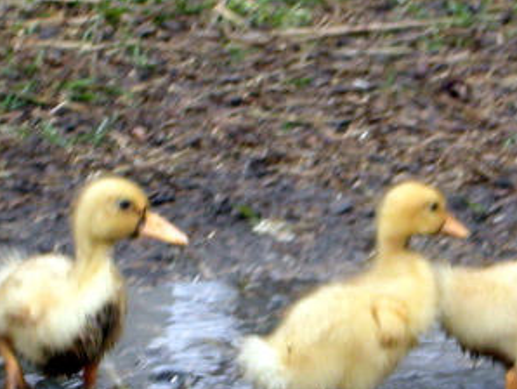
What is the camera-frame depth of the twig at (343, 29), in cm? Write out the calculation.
Edge pixels: (240, 39), (452, 22)
Actual size across the line of sight ≈ 22.9 cm
Apparent size = √((452 - 240)² + (39 - 22)²) = 213 px
Focal length ≈ 3550 px
Depth = focal length · actual size / apparent size = 3550 · 22.9 / 213 = 381.7 cm
